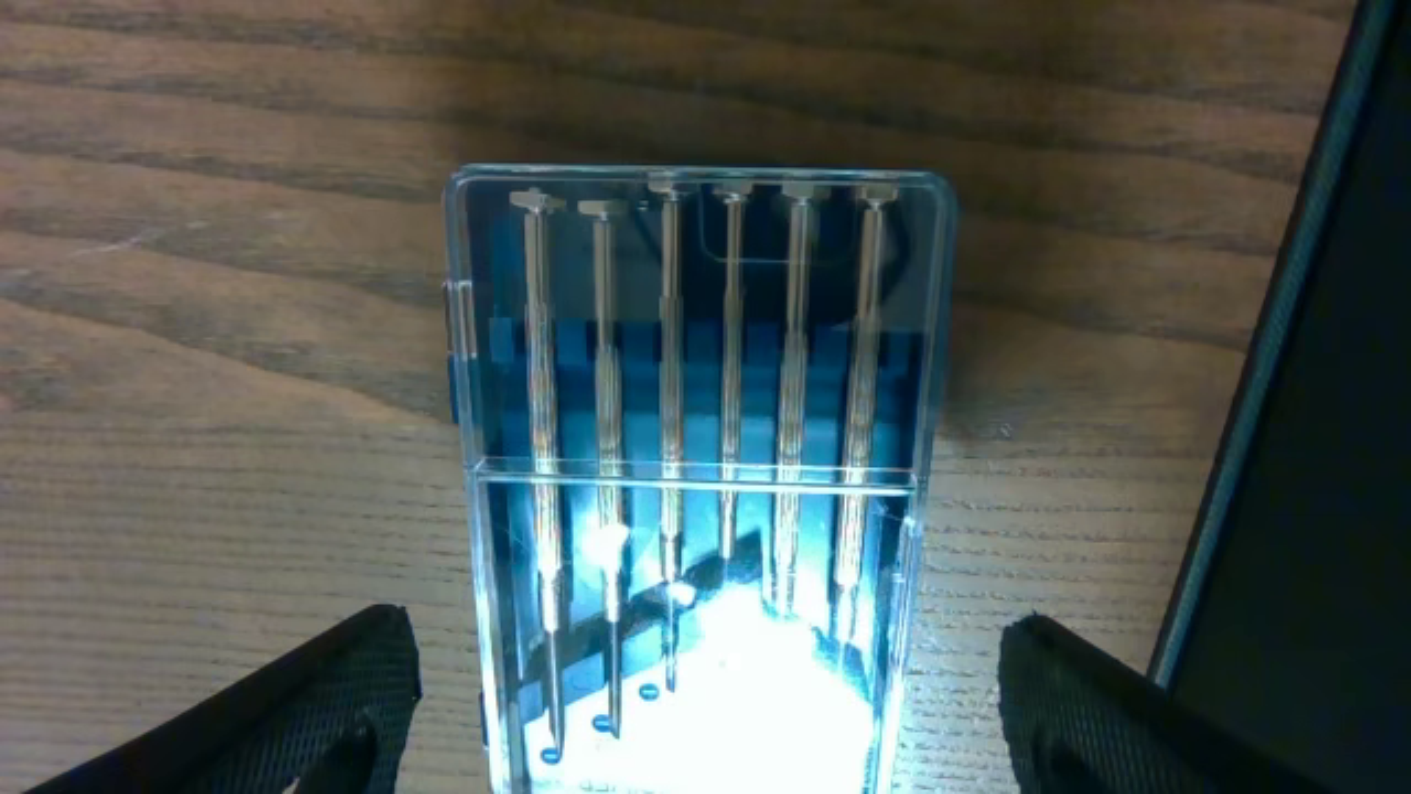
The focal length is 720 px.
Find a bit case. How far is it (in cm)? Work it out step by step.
Location: (697, 309)
Opposite edges: (466, 478), (927, 478)
Apparent span = 927 − 466 = 461 px
True span ≈ 7.4 cm
Depth = focal length × true span / apparent span = 720 × 7.4 / 461 = 11.6 cm
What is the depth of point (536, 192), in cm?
10.4
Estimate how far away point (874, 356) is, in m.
0.109
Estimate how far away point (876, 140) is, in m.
0.108
